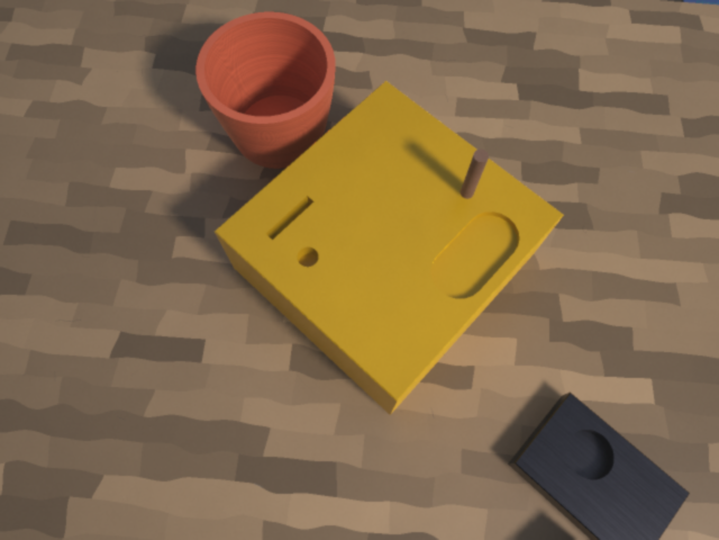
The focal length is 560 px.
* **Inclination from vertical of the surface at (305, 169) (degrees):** 90
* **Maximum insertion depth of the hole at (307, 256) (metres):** 0.008
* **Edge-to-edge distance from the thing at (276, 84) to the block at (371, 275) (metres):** 0.011
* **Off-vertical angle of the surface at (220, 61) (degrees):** 7
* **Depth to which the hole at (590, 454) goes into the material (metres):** 0.007
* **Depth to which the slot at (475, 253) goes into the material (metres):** 0.004
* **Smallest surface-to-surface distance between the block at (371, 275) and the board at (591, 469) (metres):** 0.057
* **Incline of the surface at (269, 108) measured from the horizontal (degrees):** 0
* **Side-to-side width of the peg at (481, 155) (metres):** 0.007
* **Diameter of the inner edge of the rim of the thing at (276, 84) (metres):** 0.062
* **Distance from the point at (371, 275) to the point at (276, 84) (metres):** 0.150
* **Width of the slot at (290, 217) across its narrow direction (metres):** 0.005
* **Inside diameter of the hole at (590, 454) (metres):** 0.022
